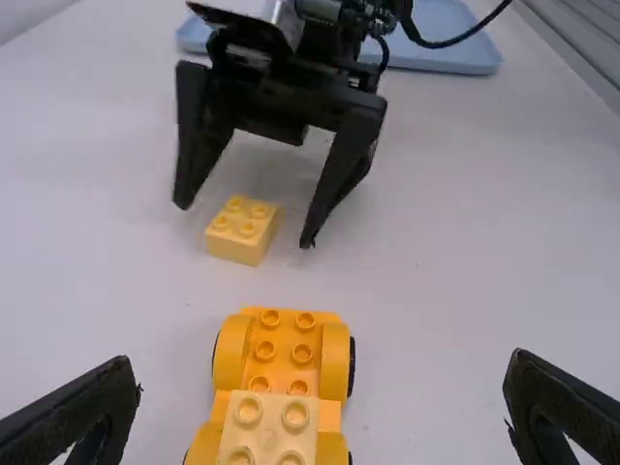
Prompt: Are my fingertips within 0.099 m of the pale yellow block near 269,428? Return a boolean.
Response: true

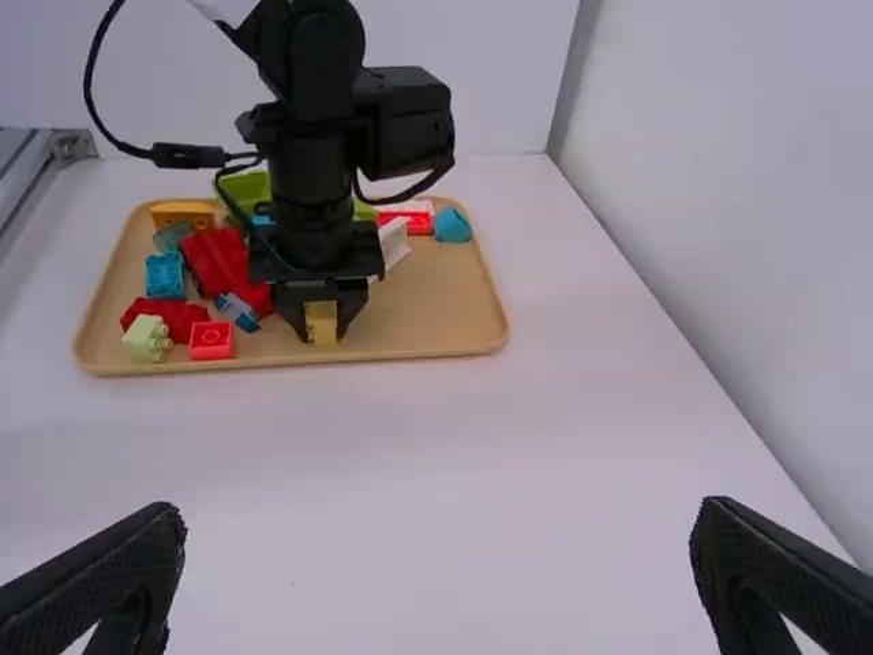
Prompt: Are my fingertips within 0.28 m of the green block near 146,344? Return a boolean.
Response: false

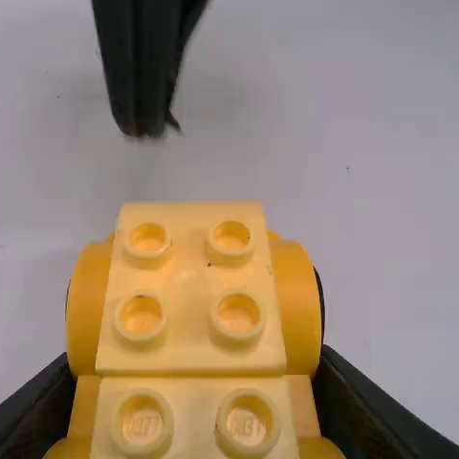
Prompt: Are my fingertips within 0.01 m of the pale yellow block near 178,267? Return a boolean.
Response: false

